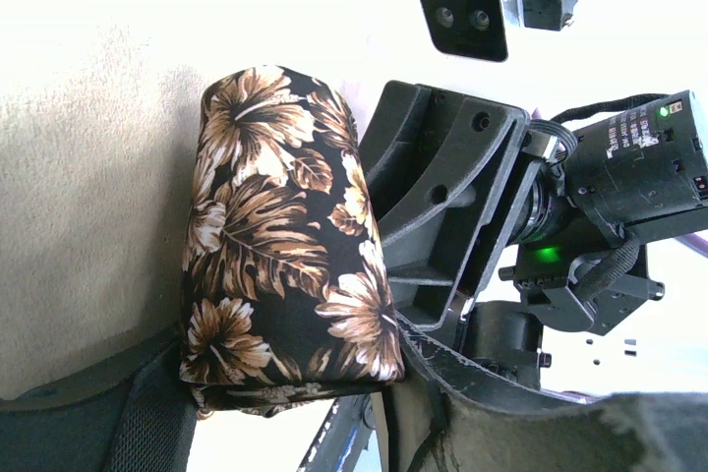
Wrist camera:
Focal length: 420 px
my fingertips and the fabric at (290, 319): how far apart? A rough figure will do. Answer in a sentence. The distance separating the fabric at (290, 319) from the fingertips is 6 centimetres.
